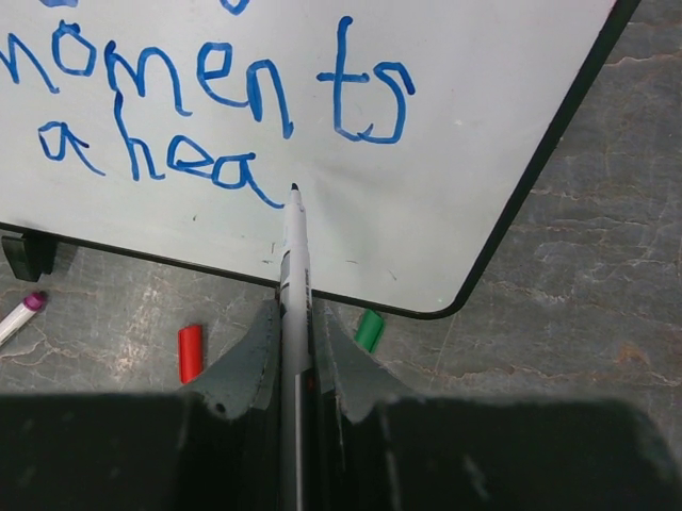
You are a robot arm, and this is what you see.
Seen from the camera, the spot at pixel (206, 117) lies at a depth of 18.0 cm.
The camera depth at the spot at pixel (360, 185) is 19.8 cm.
The real-world distance between the spot at pixel (268, 188) and the spot at pixel (206, 117) is approximately 4.1 cm.
The range from the camera to the spot at pixel (207, 313) is 27.3 cm.
Seen from the camera, the spot at pixel (268, 188) lies at a depth of 20.5 cm.
How much farther the spot at pixel (34, 230) is than the spot at pixel (287, 317) from the camera: 11.7 cm.
In this image, the depth of the spot at pixel (70, 264) is roughly 26.9 cm.
